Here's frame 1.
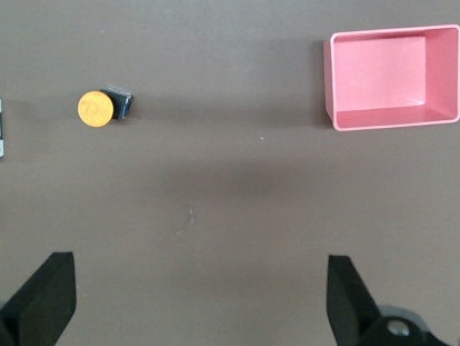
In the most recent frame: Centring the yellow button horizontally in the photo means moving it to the right.
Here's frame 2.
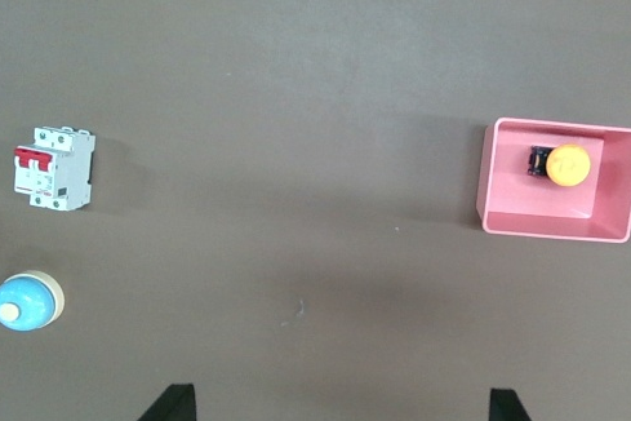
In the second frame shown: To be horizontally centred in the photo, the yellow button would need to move left.
